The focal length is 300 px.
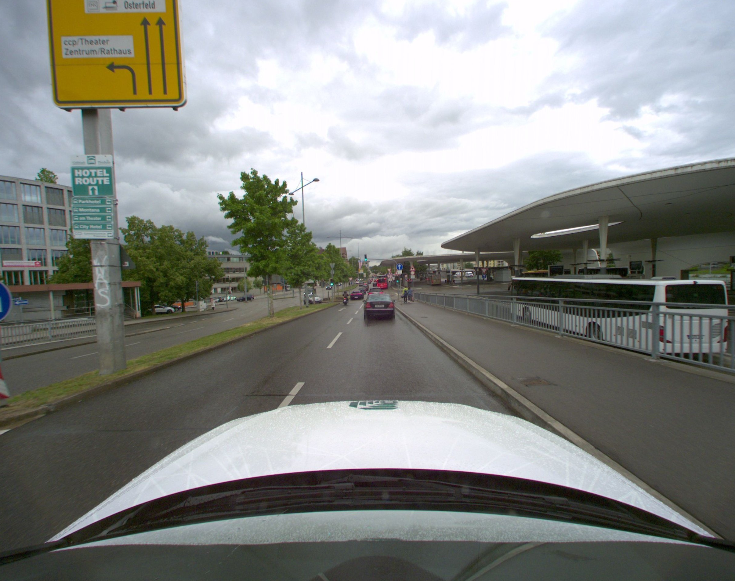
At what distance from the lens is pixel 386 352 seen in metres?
7.35

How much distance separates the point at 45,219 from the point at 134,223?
117 feet

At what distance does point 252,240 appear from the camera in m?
15.4

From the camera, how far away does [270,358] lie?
6.81 meters

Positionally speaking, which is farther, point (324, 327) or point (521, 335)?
point (324, 327)

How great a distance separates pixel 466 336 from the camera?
27.7 feet

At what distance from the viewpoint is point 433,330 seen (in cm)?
996

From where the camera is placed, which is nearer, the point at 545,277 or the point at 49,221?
the point at 545,277

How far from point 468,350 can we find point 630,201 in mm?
15490

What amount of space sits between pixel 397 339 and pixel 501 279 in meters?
77.0

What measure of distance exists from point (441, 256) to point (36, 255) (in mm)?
78041

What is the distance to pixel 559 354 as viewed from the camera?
18.8 feet

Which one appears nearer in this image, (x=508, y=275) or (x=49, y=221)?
(x=49, y=221)

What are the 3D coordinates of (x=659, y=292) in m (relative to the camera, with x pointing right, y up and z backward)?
(10.97, -0.06, -11.02)

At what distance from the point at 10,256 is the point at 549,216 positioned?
251ft

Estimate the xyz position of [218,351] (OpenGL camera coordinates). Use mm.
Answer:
(-3922, -1573, -7831)

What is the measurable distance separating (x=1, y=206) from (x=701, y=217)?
288ft

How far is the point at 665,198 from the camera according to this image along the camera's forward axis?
14529 millimetres

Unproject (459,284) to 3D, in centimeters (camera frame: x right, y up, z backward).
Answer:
(2348, 143, -7523)

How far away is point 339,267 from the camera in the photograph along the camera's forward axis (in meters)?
44.7

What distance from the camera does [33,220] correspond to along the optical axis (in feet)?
167

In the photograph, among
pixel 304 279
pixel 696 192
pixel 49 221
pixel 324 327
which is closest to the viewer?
pixel 324 327

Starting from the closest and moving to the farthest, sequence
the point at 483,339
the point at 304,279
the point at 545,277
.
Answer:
1. the point at 483,339
2. the point at 545,277
3. the point at 304,279
